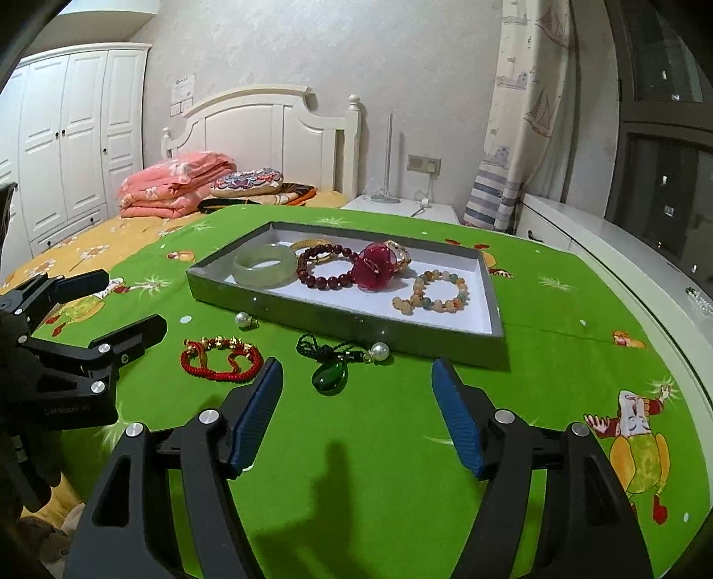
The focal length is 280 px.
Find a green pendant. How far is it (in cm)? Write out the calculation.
Pixel: (330, 377)
Edge pixels: (315, 371), (346, 382)
Size in pixels = √((346 - 315)² + (382 - 371)²) = 33 px
True size ≈ 2.2 cm
Distance = focal length × true size / size in pixels = 280 × 2.2 / 33 = 18.7 cm
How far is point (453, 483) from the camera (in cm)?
11.7
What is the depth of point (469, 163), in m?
1.23
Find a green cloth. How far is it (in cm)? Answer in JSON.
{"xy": [357, 485], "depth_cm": 11.9}
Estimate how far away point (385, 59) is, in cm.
103.6
